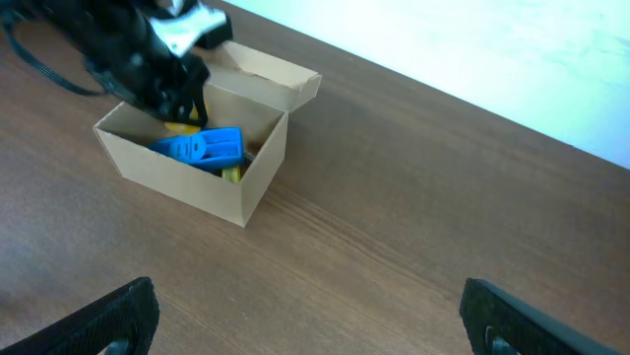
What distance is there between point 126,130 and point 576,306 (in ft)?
2.10

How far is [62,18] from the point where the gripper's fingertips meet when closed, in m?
0.25

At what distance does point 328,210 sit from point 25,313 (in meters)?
0.36

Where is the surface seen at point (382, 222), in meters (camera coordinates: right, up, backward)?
(0.101, -0.066, -0.460)

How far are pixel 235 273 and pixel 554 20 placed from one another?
606 millimetres

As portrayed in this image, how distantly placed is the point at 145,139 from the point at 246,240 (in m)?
0.21

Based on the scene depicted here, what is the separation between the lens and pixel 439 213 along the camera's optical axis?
48.2 cm

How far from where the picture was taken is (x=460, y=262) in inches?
17.23

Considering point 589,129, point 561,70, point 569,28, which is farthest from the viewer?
point 589,129

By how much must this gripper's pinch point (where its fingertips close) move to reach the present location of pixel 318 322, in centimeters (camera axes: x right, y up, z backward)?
(0.8, -13.5, -27.5)

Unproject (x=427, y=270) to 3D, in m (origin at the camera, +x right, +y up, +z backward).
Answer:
(0.154, -0.126, -0.425)

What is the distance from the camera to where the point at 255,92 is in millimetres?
466

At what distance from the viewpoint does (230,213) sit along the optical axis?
40.7 cm

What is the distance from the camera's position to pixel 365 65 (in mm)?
677

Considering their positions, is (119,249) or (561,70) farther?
(561,70)

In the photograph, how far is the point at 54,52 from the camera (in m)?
0.58

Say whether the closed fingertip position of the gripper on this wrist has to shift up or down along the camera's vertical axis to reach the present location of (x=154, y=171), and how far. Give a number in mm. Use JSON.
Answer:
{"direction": "up", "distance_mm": 41}

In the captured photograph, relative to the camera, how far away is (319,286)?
0.40 metres

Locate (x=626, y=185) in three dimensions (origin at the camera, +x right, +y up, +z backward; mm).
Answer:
(564, -17, -568)

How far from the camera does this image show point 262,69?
0.55 metres

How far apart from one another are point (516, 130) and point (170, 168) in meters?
0.62

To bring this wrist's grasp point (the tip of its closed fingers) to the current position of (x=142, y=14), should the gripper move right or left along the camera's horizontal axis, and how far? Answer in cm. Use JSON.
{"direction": "left", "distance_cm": 14.5}

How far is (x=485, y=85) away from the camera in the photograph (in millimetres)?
612

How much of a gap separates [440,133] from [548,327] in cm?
56.4

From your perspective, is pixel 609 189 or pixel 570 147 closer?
pixel 609 189

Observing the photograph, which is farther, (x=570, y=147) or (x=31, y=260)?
(x=570, y=147)

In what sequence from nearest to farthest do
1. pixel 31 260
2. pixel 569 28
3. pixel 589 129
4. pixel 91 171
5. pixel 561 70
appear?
1. pixel 31 260
2. pixel 91 171
3. pixel 569 28
4. pixel 561 70
5. pixel 589 129
